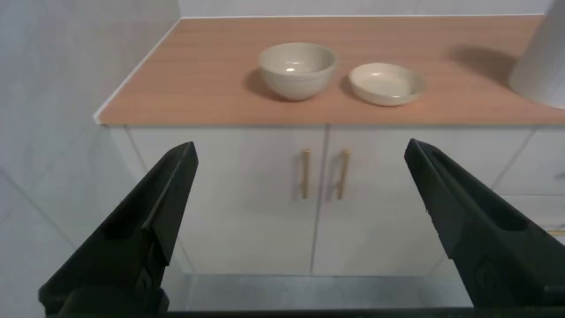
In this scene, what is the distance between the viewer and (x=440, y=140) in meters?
0.547

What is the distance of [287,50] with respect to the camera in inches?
22.13

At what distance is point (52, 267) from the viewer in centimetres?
43.8

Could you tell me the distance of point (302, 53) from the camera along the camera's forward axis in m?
0.566

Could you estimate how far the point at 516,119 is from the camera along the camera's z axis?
1.650 feet

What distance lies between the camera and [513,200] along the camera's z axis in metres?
0.683

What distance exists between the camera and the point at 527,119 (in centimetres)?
50.4
